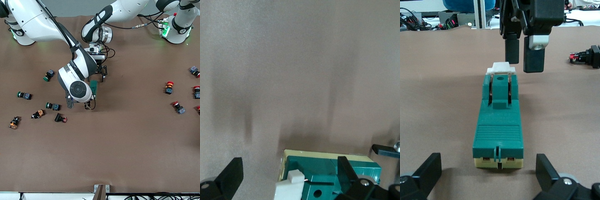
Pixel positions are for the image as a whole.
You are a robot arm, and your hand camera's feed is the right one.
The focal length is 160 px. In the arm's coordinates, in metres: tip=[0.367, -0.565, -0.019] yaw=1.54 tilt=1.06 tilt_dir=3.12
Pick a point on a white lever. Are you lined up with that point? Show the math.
White lever: at (501, 66)
Where the gripper would land if it went straight down: (489, 162)
Gap right in the picture ≈ 0.015 m
Gap up in the picture ≈ 0.107 m
Picture right, in the arm's axes = (cos(yaw), sin(yaw)) = (cos(1.54), sin(1.54)) = (0.031, 1.000)
Picture up, in the arm's axes = (-sin(yaw), cos(yaw)) = (-1.000, 0.031)
Move = gap right × picture right + gap up × picture up = 0.015 × (0.031, 1.000) + 0.107 × (-1.000, 0.031) = (-0.107, 0.018) m
New position = tip + move = (0.367, -0.565) + (-0.107, 0.018) = (0.260, -0.547) m
Length of the move = √((-0.107)² + 0.018²) = 0.109 m
Lined up (within 0.02 m)? 0.109 ≥ 0.02, so no
